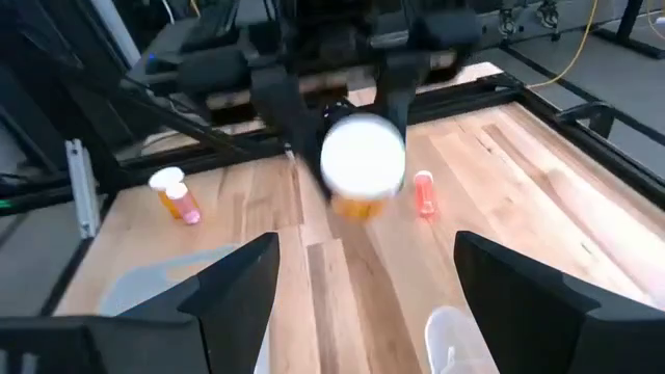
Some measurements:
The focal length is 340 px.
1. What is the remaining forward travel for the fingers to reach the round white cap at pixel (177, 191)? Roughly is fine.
13 in in the pointing direction.
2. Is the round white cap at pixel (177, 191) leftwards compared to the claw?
yes
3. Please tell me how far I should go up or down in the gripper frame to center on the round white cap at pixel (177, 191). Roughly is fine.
It's 4 in down in the gripper's frame.
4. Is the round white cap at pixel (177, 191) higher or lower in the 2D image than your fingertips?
In the 2D image, the round white cap at pixel (177, 191) appears higher than the fingertips.
